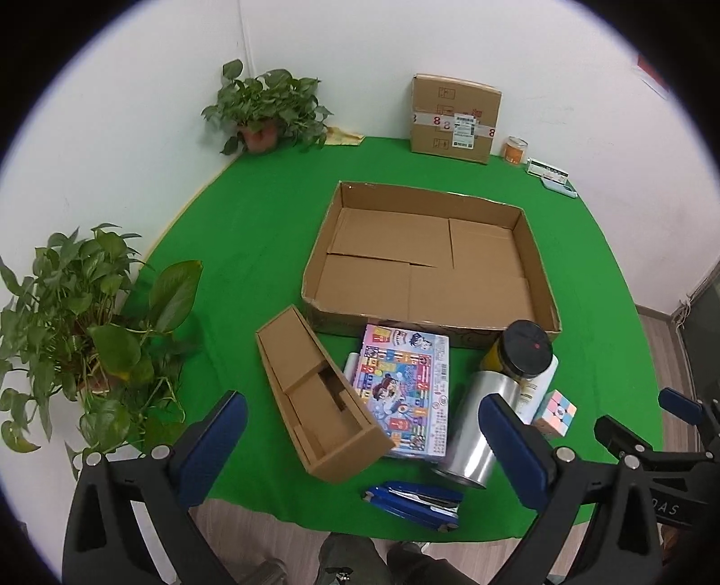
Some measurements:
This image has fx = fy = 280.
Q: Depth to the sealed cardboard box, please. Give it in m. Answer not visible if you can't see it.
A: ~0.703 m
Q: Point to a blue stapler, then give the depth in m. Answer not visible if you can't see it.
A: 416,497, 0.294 m
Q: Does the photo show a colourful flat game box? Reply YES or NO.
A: YES
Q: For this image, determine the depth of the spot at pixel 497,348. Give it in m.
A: ~0.345 m
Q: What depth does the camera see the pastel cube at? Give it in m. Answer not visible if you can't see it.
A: ~0.323 m
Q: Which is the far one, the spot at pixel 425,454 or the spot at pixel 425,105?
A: the spot at pixel 425,105
